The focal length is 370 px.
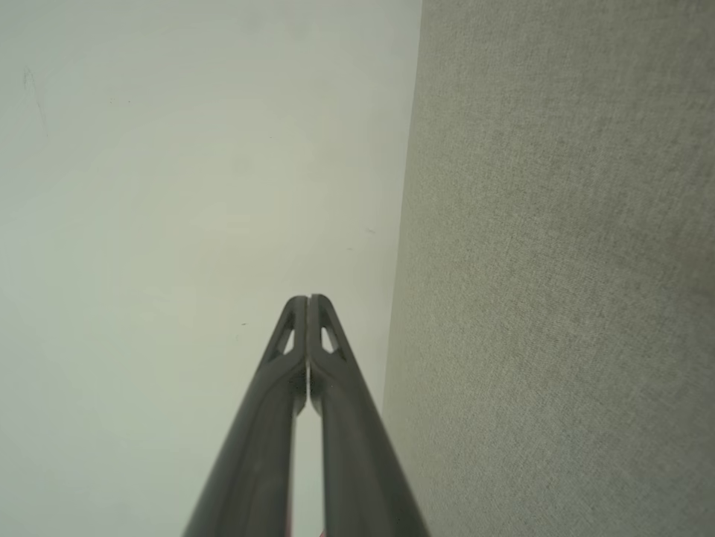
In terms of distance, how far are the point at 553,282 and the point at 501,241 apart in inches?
2.03

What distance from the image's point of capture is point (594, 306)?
176mm

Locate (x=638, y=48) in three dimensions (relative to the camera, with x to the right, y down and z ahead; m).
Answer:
(0.111, -0.086, 0.155)

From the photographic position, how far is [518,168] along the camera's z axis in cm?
22.9

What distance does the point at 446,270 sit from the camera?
12.67 inches

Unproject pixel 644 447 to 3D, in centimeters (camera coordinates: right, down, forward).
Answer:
(11.9, 7.4, 15.2)

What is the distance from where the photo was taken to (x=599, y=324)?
0.567 feet

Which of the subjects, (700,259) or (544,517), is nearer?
(700,259)

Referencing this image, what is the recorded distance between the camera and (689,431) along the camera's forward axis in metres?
0.136

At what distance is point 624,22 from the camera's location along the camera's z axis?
16.0cm

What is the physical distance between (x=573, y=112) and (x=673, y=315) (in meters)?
0.103

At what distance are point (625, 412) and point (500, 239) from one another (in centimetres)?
12.0

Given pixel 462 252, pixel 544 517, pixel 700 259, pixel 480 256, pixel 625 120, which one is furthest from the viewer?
pixel 462 252

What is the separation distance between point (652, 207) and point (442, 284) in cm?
18.8

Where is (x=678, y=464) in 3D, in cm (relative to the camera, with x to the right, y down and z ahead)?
(12.3, 7.5, 13.9)

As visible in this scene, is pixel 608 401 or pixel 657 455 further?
pixel 608 401

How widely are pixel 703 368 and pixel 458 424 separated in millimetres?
196

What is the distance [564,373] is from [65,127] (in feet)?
1.953

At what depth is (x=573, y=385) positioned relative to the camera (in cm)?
18.7

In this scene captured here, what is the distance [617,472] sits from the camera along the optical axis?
0.162 metres

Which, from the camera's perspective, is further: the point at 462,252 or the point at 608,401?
the point at 462,252

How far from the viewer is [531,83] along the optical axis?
0.714 feet

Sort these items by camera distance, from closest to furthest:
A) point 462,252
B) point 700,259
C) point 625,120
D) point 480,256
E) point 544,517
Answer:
point 700,259 < point 625,120 < point 544,517 < point 480,256 < point 462,252
